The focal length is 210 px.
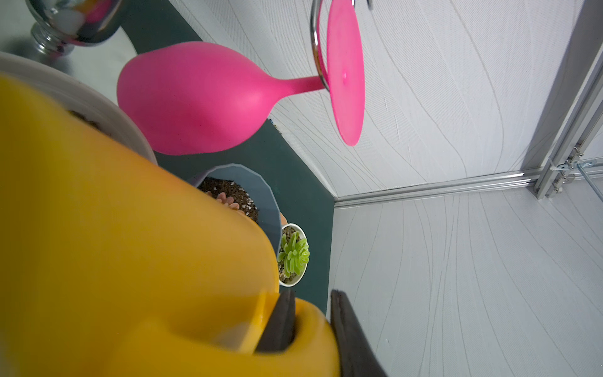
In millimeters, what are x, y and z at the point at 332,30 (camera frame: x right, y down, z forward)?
(12, -72, 106)

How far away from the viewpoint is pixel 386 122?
1.605 feet

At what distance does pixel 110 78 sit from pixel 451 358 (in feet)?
2.482

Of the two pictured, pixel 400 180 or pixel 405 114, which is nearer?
pixel 405 114

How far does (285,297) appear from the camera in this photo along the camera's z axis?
0.081m

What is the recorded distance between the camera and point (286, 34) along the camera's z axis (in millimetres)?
389

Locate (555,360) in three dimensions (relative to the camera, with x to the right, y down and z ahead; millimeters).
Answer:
(477, 321, 408)

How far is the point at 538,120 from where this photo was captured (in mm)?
426

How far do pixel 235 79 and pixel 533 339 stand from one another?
693 mm

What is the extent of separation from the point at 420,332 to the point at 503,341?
160mm

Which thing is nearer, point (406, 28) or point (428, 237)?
point (406, 28)

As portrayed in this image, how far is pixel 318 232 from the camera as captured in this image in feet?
2.113

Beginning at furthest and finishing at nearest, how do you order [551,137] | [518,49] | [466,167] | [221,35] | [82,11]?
[466,167]
[551,137]
[221,35]
[518,49]
[82,11]

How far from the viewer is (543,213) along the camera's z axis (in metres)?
0.520

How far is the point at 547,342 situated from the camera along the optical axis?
1.384 feet

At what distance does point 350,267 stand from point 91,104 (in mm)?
689

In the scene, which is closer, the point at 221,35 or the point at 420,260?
the point at 221,35

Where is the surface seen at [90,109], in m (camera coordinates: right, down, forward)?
(-0.151, -0.048, 0.146)

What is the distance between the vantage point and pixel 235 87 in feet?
0.522

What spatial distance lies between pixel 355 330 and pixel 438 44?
42.4cm

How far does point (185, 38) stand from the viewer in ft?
1.122

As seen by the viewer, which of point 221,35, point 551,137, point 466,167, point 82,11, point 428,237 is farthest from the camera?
point 428,237

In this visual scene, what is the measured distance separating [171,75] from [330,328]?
17.9 centimetres
